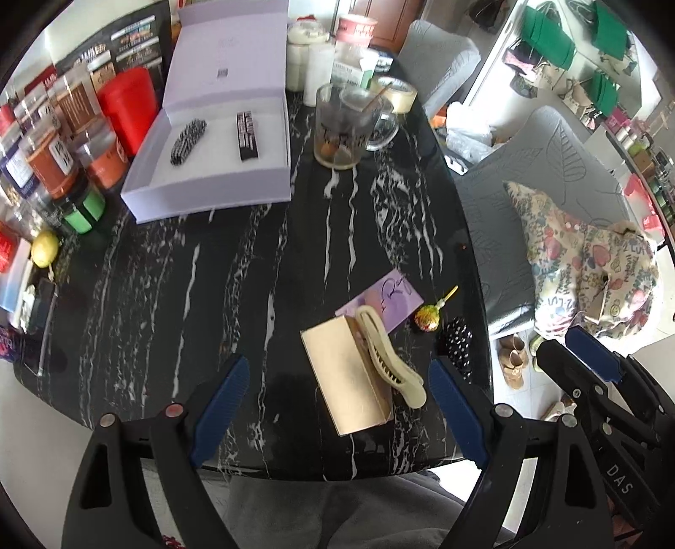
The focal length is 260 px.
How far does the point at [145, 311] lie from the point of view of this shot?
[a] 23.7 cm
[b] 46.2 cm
a
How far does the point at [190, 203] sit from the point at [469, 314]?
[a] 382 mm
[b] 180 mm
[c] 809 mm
a
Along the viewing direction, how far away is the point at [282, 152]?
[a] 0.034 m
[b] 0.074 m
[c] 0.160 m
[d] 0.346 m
d
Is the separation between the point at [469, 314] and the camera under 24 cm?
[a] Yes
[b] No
b
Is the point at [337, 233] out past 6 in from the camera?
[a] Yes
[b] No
a
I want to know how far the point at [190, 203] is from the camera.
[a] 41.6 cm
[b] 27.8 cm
b
